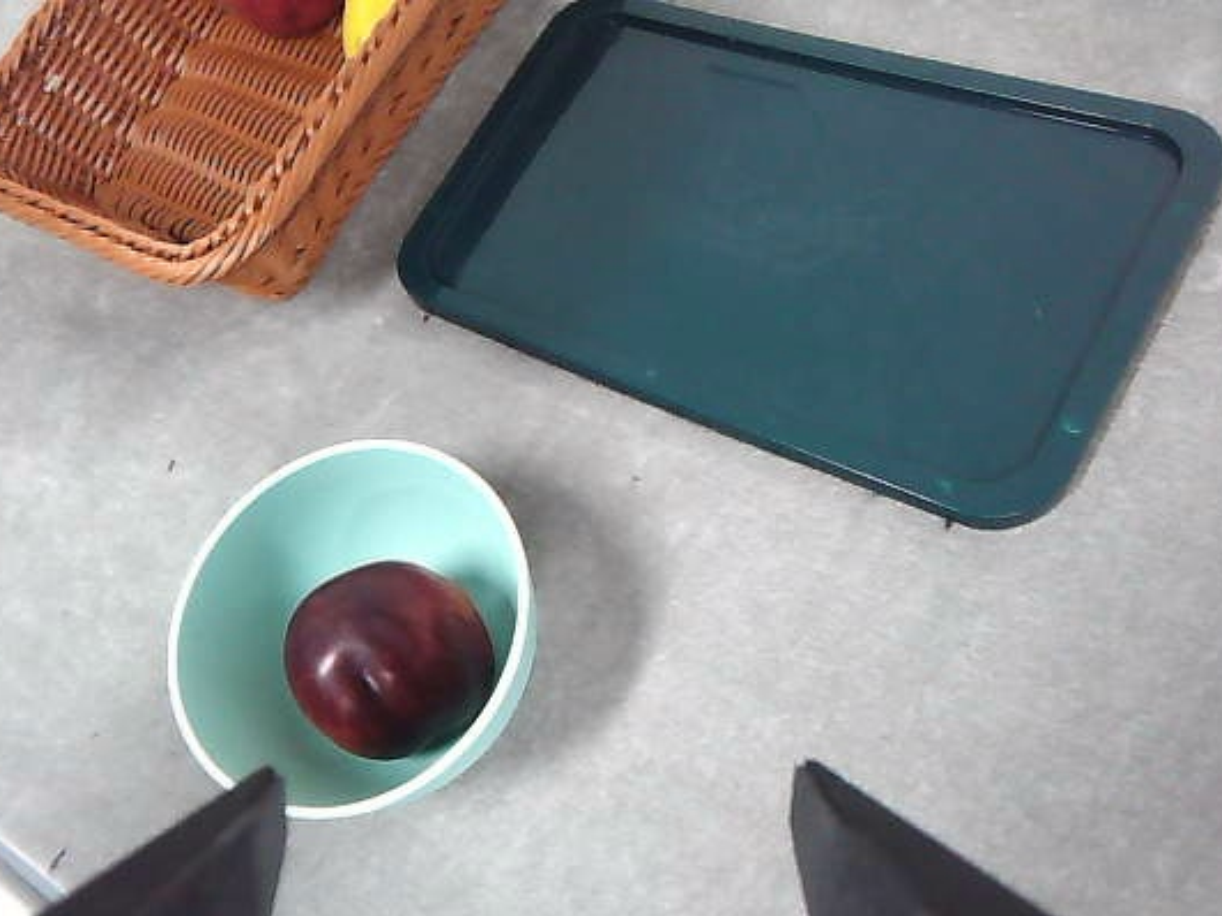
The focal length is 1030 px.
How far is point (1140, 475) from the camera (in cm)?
31.6
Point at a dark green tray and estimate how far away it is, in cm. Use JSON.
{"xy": [818, 256], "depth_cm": 37.3}
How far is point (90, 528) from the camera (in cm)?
43.2
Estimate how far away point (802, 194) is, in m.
0.385
